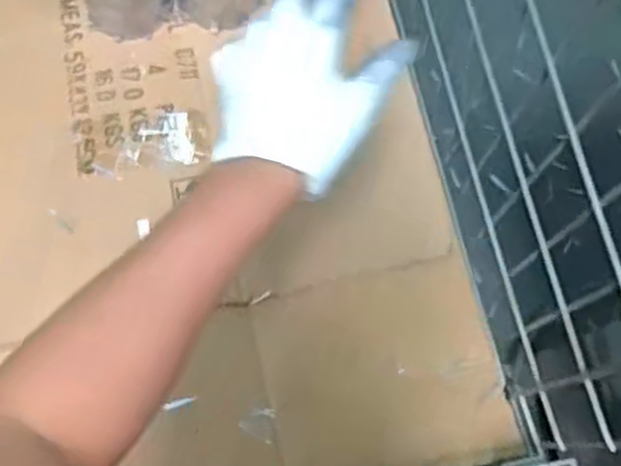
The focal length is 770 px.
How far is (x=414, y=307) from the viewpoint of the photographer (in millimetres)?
747

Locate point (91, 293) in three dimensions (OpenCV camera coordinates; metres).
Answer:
(-0.112, 0.031, 0.383)

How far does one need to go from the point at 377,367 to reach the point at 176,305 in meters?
0.382

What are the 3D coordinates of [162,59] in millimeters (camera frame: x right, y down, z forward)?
(-155, -180, 797)

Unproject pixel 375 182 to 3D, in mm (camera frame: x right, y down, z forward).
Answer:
(63, -49, 760)

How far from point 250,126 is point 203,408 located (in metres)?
0.334

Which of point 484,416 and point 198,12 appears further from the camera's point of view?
point 198,12

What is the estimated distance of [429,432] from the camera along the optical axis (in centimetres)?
72.0

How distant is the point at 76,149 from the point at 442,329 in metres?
0.404

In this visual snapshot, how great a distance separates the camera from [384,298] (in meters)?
0.751

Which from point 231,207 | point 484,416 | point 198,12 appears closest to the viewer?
point 231,207

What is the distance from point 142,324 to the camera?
383mm

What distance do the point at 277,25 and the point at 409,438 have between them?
16.50 inches

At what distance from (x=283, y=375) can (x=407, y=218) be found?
0.643 feet

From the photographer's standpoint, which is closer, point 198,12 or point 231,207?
point 231,207

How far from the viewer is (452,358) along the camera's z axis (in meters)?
0.733

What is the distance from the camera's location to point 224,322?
2.420 feet

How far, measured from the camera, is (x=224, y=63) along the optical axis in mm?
497

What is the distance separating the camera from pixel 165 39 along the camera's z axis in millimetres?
803

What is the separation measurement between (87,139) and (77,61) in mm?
88

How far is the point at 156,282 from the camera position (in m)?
0.395

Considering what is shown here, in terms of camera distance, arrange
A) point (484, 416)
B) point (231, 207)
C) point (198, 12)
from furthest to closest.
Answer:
point (198, 12) > point (484, 416) > point (231, 207)
